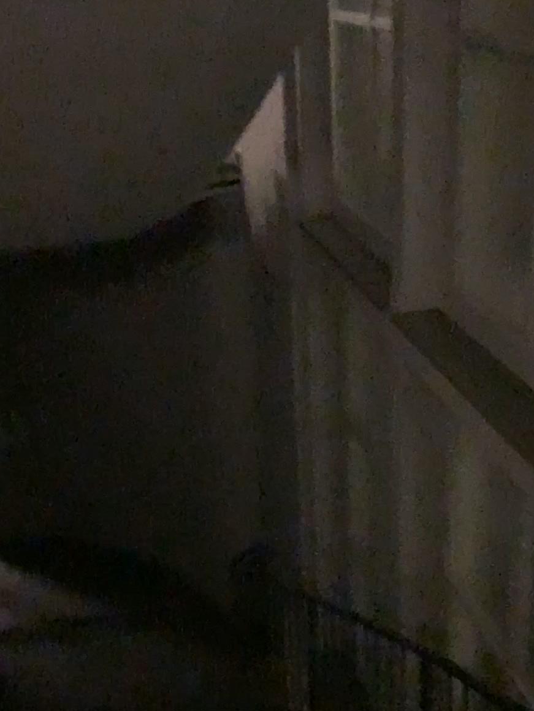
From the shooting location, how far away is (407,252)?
361 centimetres

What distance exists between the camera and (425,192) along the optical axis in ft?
11.5

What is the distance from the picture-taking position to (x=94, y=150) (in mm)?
4118

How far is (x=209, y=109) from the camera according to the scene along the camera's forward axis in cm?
394

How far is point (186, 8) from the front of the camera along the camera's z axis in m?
2.94
